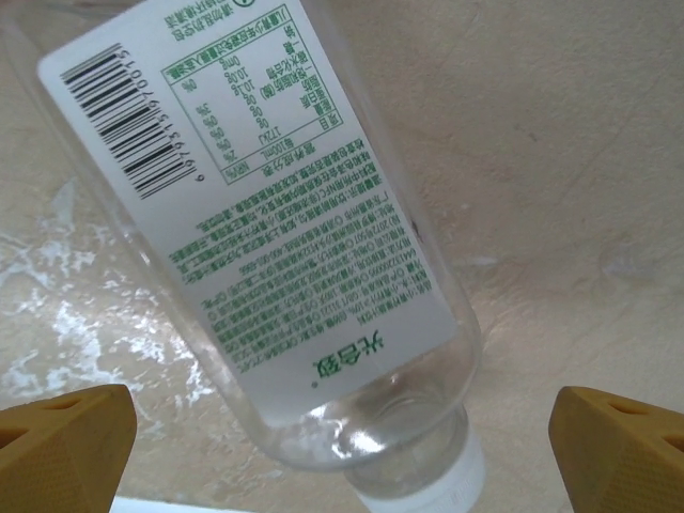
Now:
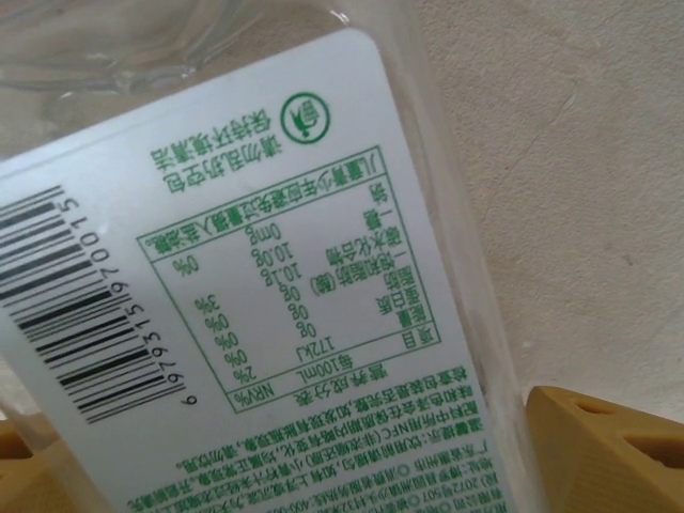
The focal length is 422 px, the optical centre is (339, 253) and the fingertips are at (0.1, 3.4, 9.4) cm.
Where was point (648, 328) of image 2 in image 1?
[556, 193]
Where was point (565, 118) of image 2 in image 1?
[474, 31]
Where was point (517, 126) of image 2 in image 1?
[441, 37]
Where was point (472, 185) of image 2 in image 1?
[413, 80]
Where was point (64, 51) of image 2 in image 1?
out of view
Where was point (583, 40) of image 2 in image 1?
out of view
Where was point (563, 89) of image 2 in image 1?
[470, 10]
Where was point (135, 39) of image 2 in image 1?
out of view
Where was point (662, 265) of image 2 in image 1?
[559, 141]
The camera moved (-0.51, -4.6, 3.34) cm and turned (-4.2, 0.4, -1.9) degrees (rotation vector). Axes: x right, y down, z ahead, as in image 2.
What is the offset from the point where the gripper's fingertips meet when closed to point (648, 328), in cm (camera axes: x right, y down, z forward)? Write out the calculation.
In image 1: (556, 193)
Lens distortion: small
Corrected for the turn = (556, 193) rotated by (4.2, -0.4, 1.9) degrees = (557, 169)
Disparity in y = 169 - 328 = -159 px
Pixels from centre = 169 - 253 = -84 px
Depth = (focal length · move down - pixels from centre · move ahead) / disparity = (422 · (-4.6) - (-84) · 3.34) / (-159) = (-1941.2 - (-280.56)) / (-159) = -1660.64 / (-159) = 10.4 cm
Right of the camera = (x - centre x) · depth / focal length = (648 - 339) · 10.4 / 422 = 7.6 cm
Down from the camera = (y - centre y) · depth / focal length = (328 - 253) · 10.4 / 422 = 1.8 cm
Offset = (right, down, depth) - fingertips = (7.6, 1.8, 10.4) - (0.1, 3.4, 9.4) = (7.5, -1.6, 1.0) cm
Is that point where the fingertips would close? no
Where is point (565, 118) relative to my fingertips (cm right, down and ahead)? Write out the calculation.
In image 1: (474, 31)
Lens distortion: small
Corrected for the turn = (474, 31) rotated by (4.2, -0.4, 1.9) degrees = (485, -5)
Disparity in y = -5 - 118 = -123 px
Pixels from centre = -5 - 253 = -258 px
Depth = (focal length · move down - pixels from centre · move ahead) / disparity = (422 · (-4.6) - (-258) · 3.34) / (-123) = (-1941.2 - (-861.72)) / (-123) = -1079.48 / (-123) = 8.8 cm
Right of the camera = (x - centre x) · depth / focal length = (565 - 339) · 8.8 / 422 = 4.7 cm
Down from the camera = (y - centre y) · depth / focal length = (118 - 253) · 8.8 / 422 = -2.8 cm
Offset = (right, down, depth) - fingertips = (4.7, -2.8, 8.8) - (0.1, 3.4, 9.4) = (4.6, -6.2, -0.6) cm
Is that point where the fingertips would close? no
